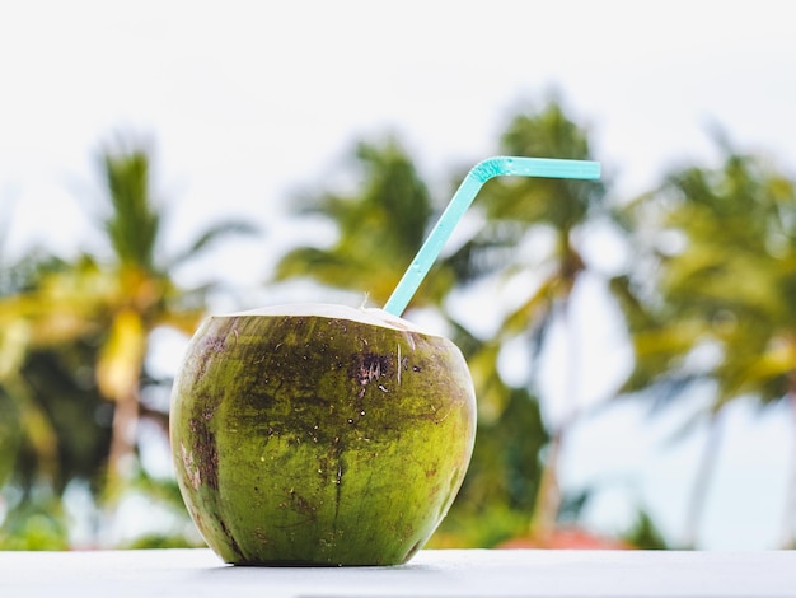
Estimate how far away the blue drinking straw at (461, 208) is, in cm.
166.8
